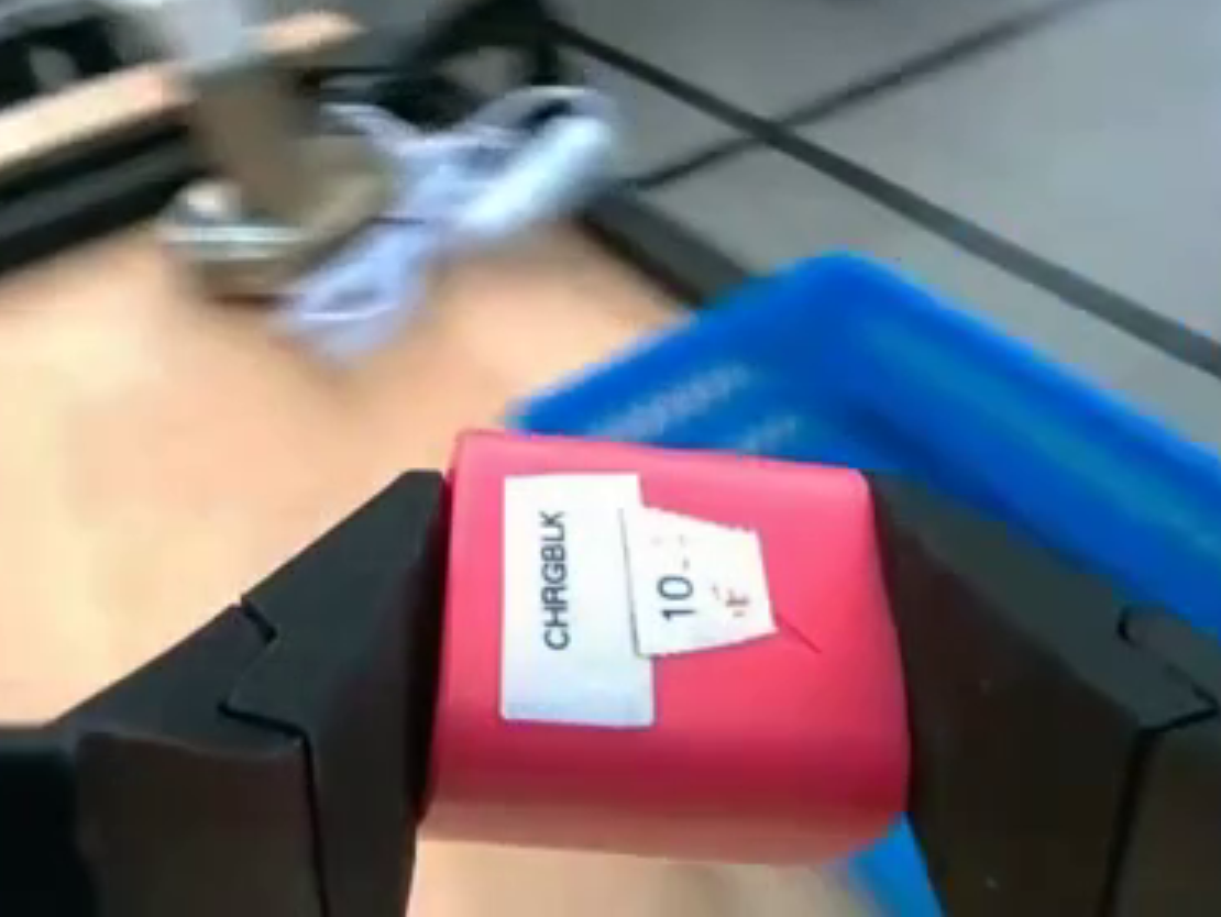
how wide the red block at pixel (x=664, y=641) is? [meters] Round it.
I'd put it at 0.04 meters.
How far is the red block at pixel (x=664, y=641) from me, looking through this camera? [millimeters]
That's 84 millimeters.
